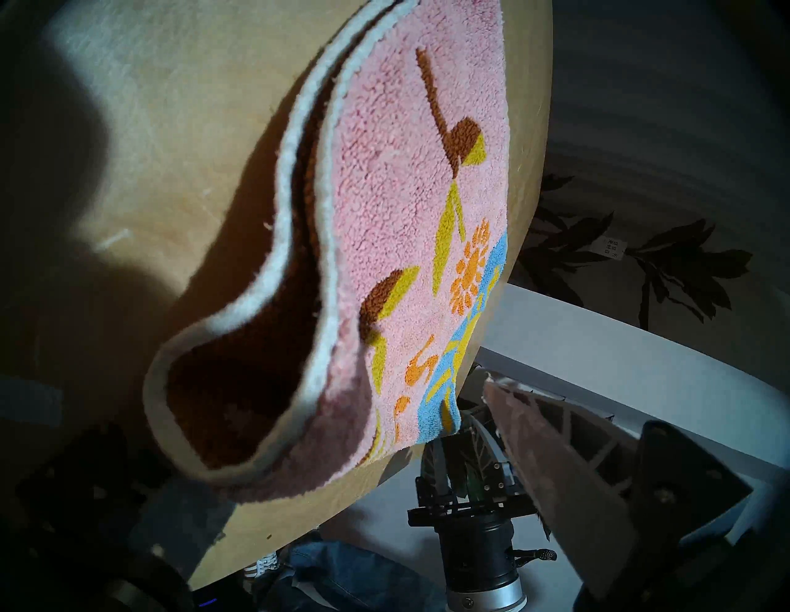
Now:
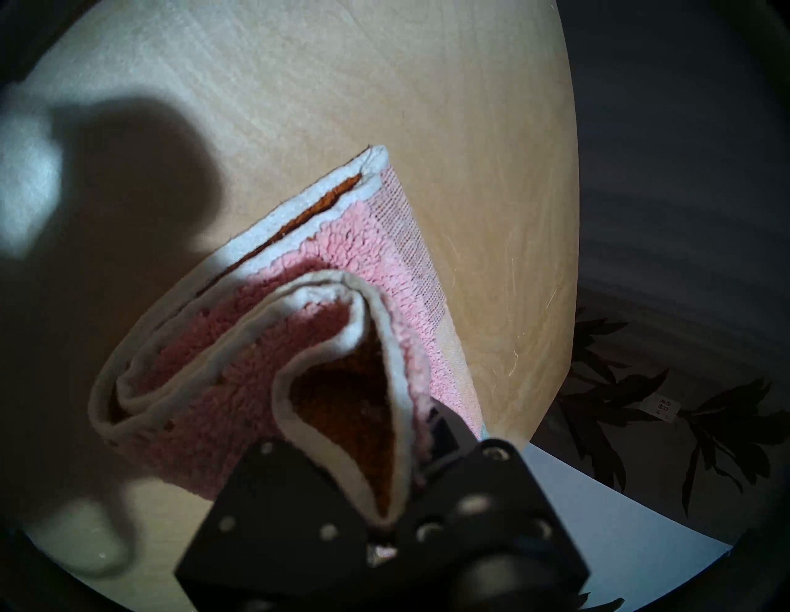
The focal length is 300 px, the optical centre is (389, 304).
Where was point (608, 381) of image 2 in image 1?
[560, 230]
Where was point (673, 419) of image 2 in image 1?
[622, 256]
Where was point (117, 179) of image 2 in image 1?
out of view
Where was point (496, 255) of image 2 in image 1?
[522, 40]
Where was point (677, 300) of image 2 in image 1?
[617, 150]
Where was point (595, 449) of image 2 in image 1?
[554, 290]
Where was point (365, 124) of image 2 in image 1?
out of view
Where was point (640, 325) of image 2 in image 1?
[584, 178]
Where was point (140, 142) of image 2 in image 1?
out of view
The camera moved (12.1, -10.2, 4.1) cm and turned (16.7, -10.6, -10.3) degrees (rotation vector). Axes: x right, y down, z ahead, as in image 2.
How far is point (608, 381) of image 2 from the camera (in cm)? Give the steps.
Match in image 1: (560, 230)
Lens distortion: too large to triangulate
Depth ≈ 94.2 cm
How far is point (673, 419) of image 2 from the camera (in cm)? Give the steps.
Match in image 1: (622, 256)
Lens distortion: too large to triangulate
Depth ≈ 79.7 cm
